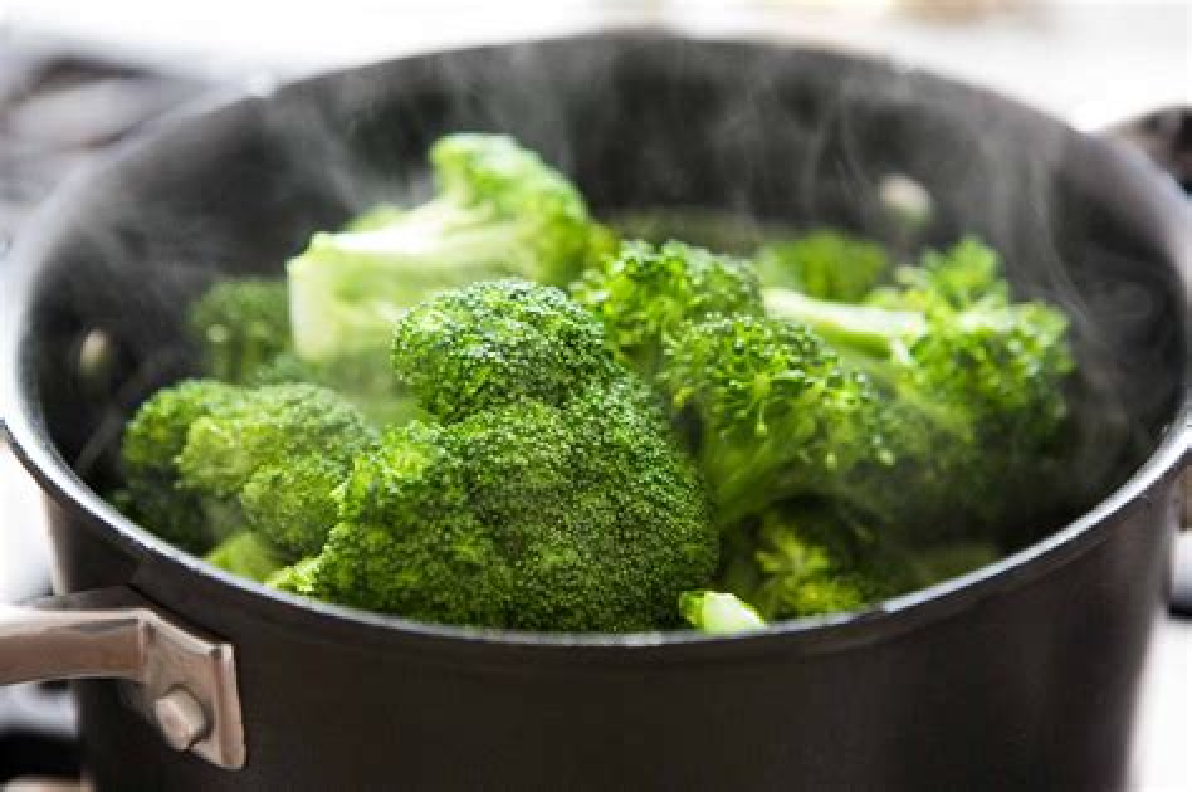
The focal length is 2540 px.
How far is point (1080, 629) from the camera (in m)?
0.420
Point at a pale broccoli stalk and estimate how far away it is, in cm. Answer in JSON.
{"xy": [441, 245], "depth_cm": 49.7}
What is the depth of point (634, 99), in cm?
57.5
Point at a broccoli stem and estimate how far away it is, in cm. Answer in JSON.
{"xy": [846, 320], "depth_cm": 48.9}
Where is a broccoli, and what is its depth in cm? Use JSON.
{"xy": [519, 484], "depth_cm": 41.9}
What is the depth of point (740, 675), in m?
0.389
